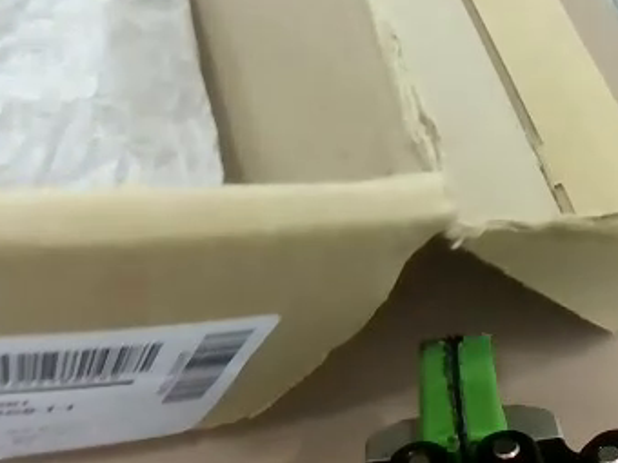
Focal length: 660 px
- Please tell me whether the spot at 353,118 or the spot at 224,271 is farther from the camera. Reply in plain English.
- Of the spot at 353,118 and the spot at 224,271, the one with the larger depth is the spot at 353,118.
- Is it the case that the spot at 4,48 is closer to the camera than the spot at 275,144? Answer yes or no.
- yes
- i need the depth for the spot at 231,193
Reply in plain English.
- The distance between the camera and the spot at 231,193 comes out to 6.5 cm.
